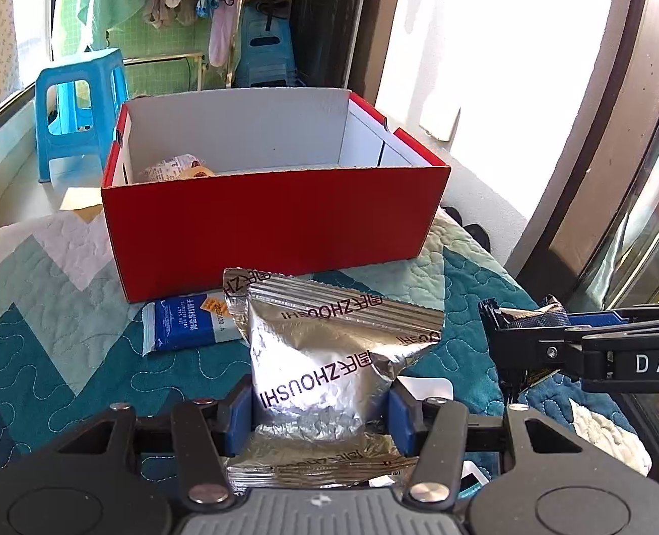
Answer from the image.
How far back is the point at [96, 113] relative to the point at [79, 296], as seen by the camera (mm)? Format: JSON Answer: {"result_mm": 762}
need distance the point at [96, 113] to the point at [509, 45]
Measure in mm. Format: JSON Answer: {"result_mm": 1242}
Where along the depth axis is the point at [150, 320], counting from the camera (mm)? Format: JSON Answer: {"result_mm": 259}
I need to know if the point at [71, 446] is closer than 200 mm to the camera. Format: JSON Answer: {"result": true}
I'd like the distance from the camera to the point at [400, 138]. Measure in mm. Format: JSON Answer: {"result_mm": 364}
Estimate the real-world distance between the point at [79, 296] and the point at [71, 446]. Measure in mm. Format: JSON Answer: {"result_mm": 259}
